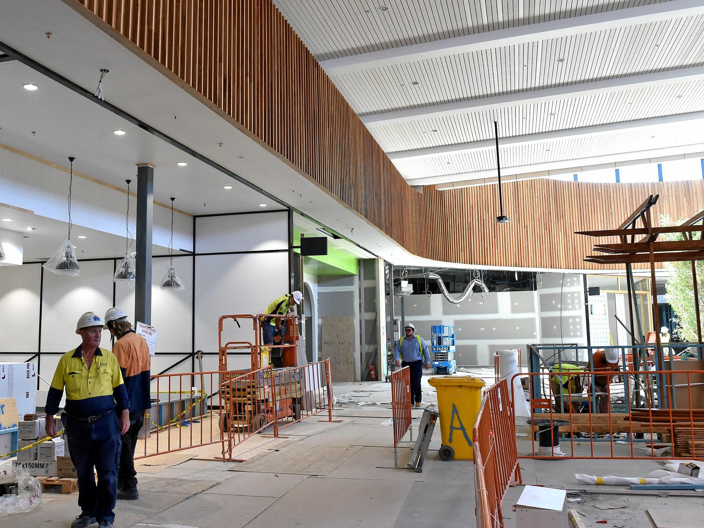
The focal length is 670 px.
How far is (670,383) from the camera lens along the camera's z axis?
9.76m

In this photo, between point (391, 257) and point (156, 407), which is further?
point (391, 257)

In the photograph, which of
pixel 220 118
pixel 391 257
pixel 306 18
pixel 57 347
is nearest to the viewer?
pixel 220 118

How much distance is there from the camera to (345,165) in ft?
47.4

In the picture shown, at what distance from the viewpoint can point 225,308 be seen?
1544 cm

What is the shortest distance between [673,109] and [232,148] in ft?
41.6

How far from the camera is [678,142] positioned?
67.7 ft

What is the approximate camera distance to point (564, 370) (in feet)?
42.0

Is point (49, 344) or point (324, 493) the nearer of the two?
point (324, 493)

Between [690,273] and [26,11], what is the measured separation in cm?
2686

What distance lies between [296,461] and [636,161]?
18.2 meters

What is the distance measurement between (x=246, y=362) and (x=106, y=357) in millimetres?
9396

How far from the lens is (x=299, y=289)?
16.3 metres

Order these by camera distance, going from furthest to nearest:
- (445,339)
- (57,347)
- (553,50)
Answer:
(445,339) > (57,347) > (553,50)

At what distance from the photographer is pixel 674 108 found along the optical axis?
17.5m

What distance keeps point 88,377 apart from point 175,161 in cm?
619

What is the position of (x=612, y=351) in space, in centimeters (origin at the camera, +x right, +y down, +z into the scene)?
(484, 162, 1308)

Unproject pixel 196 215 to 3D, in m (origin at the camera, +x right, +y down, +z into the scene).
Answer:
(-3.75, -1.17, 15.92)

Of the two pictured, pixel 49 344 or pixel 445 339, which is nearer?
pixel 49 344

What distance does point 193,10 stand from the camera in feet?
24.2

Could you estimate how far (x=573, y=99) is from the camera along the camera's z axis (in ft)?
53.4

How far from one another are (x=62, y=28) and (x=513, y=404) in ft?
19.0

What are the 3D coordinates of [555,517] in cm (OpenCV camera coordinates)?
(114, 142, 394)
